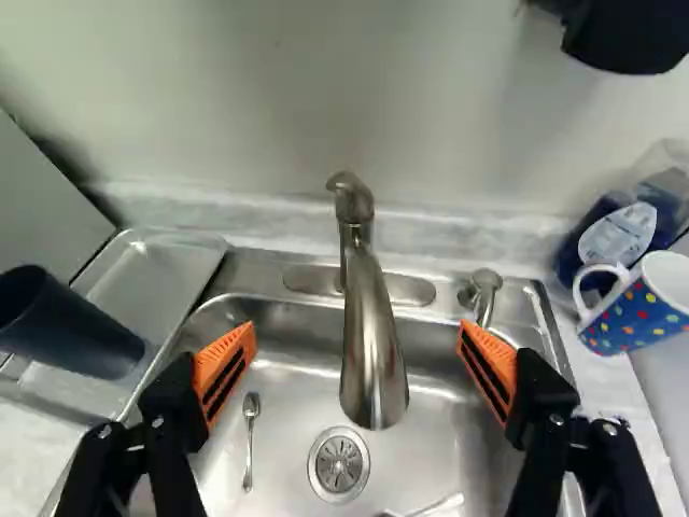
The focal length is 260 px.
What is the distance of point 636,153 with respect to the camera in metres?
0.310

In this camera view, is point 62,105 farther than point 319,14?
Yes

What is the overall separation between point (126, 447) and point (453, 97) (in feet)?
1.286

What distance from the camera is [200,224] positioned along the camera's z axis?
503mm

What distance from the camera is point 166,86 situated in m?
0.334

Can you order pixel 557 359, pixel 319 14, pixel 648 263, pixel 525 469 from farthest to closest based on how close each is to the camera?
pixel 557 359
pixel 648 263
pixel 319 14
pixel 525 469

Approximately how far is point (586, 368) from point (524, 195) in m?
0.260

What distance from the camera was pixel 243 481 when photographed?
1.496 feet

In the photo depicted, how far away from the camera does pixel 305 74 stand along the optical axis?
302 millimetres

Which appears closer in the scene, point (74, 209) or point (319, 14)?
point (319, 14)

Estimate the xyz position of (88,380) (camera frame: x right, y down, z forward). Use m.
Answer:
(-0.380, 0.162, 0.360)

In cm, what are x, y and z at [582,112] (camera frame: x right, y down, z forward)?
(26.1, -17.7, 28.7)

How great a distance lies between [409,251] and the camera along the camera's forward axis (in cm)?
47.0

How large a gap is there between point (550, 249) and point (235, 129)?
51.8cm

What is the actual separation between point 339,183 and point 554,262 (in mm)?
387

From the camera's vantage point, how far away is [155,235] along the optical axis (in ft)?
1.670

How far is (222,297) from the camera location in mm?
442

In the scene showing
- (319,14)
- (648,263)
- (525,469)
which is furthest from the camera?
(648,263)

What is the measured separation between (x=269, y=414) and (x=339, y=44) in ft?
1.991

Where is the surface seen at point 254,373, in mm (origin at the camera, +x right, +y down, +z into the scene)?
(-212, 225, 549)

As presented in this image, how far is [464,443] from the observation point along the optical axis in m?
0.468

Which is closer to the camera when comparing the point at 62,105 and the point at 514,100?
the point at 514,100

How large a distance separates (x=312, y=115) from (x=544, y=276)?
0.449 metres
